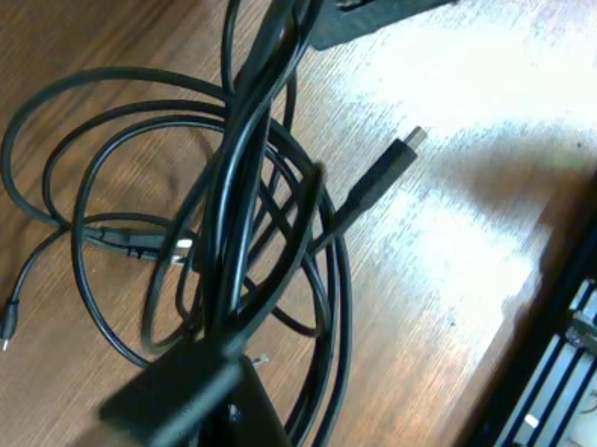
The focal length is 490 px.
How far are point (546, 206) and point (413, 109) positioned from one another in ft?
0.459

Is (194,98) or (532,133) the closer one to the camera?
(194,98)

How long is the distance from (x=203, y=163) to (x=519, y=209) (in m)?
0.242

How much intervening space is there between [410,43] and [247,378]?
298 millimetres

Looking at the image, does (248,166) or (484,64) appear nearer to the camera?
(248,166)

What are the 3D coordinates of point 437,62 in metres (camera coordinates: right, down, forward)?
(0.091, -0.108, 0.340)

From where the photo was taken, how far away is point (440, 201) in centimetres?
35.0

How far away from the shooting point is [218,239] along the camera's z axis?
92 millimetres

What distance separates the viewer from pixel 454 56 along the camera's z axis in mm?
346

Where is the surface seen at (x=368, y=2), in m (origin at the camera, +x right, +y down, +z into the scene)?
(0.022, -0.073, 0.164)

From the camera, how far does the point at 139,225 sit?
258mm

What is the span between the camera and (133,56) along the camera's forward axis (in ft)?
0.819

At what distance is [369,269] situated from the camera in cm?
32.8

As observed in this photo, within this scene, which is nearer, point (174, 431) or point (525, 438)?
point (174, 431)

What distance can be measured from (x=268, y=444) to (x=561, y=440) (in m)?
0.405

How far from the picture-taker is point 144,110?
25.3cm

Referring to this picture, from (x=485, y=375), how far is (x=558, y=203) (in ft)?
0.464

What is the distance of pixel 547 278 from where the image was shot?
1.320 feet

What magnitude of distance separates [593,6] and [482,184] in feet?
0.564

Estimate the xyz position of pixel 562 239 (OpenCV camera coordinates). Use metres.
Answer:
(0.200, 0.011, 0.407)

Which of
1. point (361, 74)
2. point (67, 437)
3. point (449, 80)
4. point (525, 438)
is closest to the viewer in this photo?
point (67, 437)

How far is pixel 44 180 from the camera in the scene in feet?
0.764

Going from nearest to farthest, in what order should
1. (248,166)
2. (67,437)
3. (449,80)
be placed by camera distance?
(248,166) → (67,437) → (449,80)
